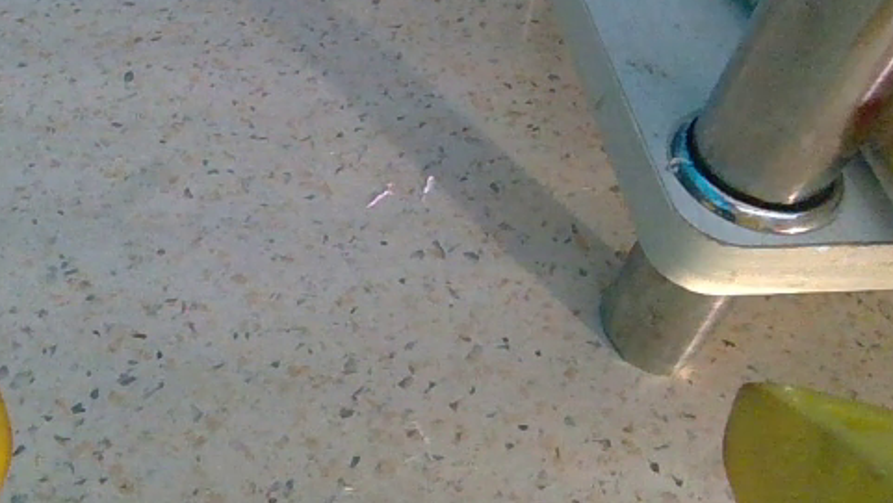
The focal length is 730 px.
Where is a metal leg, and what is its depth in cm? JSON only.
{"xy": [656, 320], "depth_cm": 16.4}
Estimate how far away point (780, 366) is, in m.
0.18
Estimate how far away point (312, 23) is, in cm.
26.6
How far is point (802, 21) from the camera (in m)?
0.11
